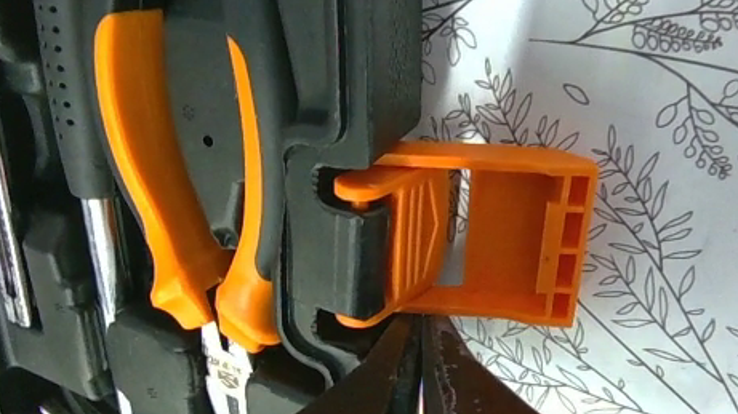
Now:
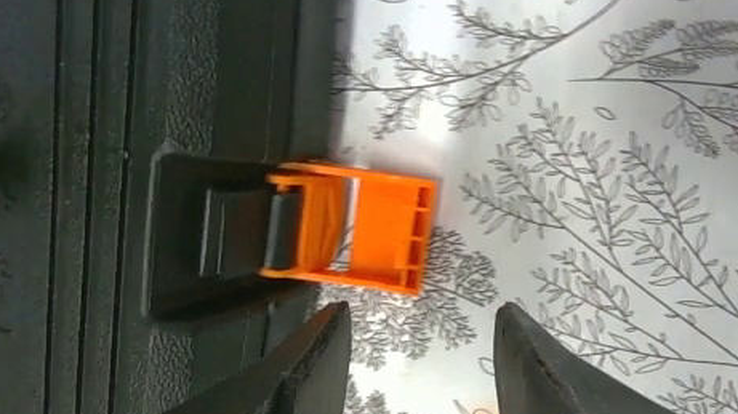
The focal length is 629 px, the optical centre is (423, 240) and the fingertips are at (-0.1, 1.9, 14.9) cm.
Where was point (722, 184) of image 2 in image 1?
[727, 216]
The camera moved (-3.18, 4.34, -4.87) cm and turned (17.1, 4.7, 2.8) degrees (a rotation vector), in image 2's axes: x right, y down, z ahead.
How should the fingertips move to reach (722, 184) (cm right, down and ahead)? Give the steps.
Same point in image 1: (727, 216)
Lens distortion: small
Without the rotation = (727, 216) rotated by (-17.1, -4.7, -2.8) degrees = (676, 391)
Shift in y = 391 − 184 = 207 px
Pixels from centre = 391 − 240 = 151 px
Depth = (focal length × move down − pixels from centre × move ahead) / shift = (629 × 4.34 − 151 × (-4.87)) / 207 = (2729.86 − (-735.37)) / 207 = 3465.23 / 207 = 16.7 cm
Right of the camera = (x − centre x) × depth / focal length = (722 − 423) × 16.7 / 629 = 7.9 cm
Down from the camera = (y − centre y) × depth / focal length = (184 − 240) × 16.7 / 629 = -1.5 cm
Offset = (right, down, depth) − fingertips = (7.9, -1.5, 16.7) − (-0.1, 1.9, 14.9) = (8.0, -3.4, 1.8) cm
Between the fingers? no
